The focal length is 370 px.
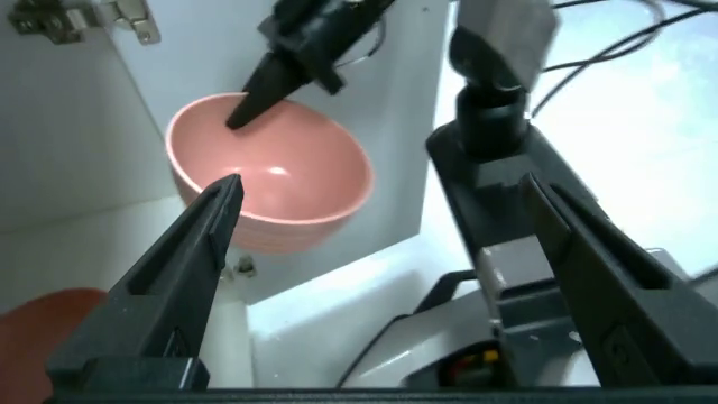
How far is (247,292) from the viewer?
639mm

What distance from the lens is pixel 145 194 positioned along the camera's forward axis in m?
0.446

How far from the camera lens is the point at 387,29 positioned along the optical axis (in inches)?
17.91

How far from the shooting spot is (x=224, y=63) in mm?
385

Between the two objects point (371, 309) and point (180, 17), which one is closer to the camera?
point (180, 17)

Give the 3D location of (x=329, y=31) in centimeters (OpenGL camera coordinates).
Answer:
(-2.4, 15.6, -31.8)

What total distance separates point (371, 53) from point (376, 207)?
0.270 metres

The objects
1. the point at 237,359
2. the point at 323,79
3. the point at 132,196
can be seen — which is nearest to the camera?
the point at 323,79

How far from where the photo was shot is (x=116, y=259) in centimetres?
43.0

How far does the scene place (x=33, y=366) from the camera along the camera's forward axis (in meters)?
0.319

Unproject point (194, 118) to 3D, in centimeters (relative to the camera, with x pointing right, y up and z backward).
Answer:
(-14.5, 8.2, -32.6)

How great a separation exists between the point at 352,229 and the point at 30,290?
0.445 metres

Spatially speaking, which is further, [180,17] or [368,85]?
[368,85]

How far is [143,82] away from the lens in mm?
361

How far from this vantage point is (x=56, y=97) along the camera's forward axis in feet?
1.127

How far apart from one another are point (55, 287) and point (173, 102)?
0.810ft

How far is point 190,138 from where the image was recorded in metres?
0.327

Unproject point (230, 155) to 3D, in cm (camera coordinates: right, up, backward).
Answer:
(-12.9, 5.5, -37.2)

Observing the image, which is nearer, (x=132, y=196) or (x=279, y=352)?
(x=132, y=196)

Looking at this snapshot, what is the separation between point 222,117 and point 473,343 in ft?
1.411

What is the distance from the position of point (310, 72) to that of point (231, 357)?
492 mm

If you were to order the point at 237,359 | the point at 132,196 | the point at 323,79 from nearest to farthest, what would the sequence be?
the point at 323,79 → the point at 132,196 → the point at 237,359

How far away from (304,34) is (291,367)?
2.033ft
